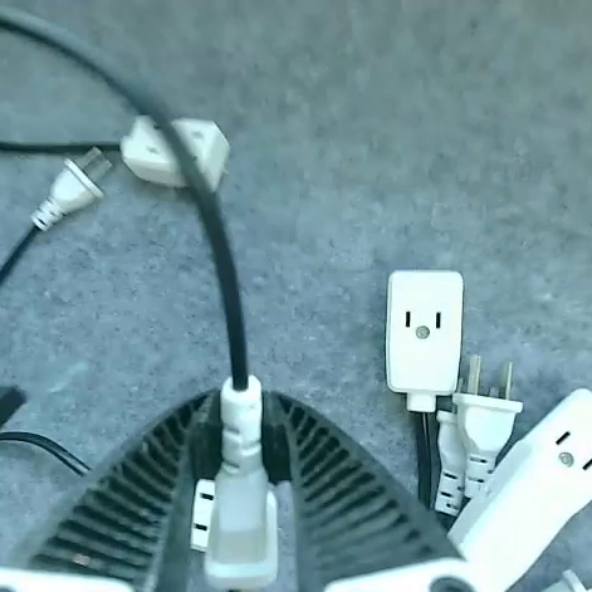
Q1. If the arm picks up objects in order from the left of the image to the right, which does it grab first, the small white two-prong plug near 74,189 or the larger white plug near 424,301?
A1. the small white two-prong plug

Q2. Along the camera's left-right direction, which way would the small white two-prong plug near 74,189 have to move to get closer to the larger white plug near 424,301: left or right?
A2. right

